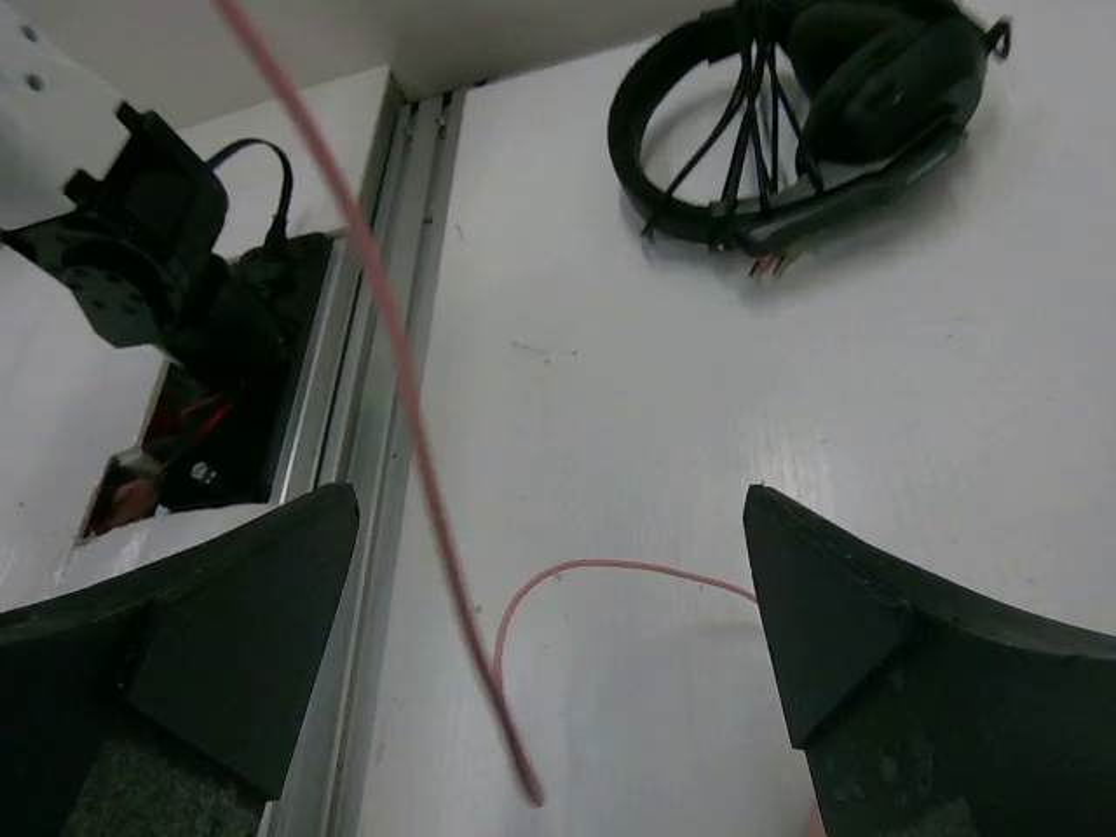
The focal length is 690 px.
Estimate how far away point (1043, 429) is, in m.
0.27
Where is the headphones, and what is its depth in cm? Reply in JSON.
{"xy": [890, 74], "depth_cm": 30.0}
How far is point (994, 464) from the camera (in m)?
0.27
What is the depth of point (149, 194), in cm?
31.3
